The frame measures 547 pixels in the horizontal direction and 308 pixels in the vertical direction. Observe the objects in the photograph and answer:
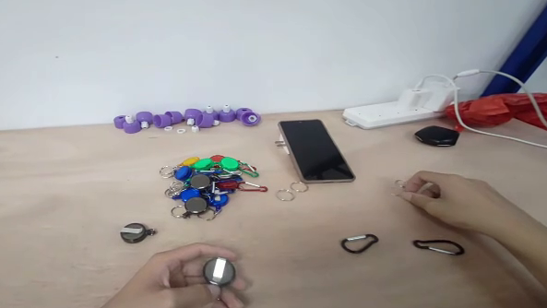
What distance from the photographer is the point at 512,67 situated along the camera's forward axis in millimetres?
730

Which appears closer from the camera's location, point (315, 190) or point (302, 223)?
point (302, 223)

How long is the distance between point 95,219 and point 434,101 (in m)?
0.692

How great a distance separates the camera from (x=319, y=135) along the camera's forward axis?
54.2 cm

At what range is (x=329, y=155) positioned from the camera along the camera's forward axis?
51.5 centimetres

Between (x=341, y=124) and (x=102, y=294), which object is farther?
(x=341, y=124)

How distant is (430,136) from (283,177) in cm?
30.9

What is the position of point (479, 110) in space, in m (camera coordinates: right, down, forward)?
(0.322, -0.101, 0.599)

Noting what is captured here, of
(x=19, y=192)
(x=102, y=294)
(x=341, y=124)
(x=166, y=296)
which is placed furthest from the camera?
(x=341, y=124)

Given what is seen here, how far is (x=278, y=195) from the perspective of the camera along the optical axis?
44.3 centimetres

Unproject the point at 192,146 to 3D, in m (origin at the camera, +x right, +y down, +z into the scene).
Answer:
(-0.153, -0.019, 0.530)

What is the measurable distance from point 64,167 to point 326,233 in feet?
1.397

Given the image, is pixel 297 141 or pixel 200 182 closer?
pixel 200 182

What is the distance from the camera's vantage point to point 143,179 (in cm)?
42.7

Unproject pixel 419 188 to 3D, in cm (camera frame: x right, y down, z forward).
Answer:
(18.7, 6.0, 48.2)

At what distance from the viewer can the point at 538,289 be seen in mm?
377

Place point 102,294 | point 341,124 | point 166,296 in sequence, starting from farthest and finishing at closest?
point 341,124 → point 102,294 → point 166,296

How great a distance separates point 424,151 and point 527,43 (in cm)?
38.1

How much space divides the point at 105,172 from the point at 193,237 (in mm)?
210

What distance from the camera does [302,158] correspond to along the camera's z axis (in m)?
0.499

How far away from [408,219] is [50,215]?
0.474 m

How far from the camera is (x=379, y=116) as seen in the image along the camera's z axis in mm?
659

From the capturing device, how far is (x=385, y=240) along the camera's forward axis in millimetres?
402
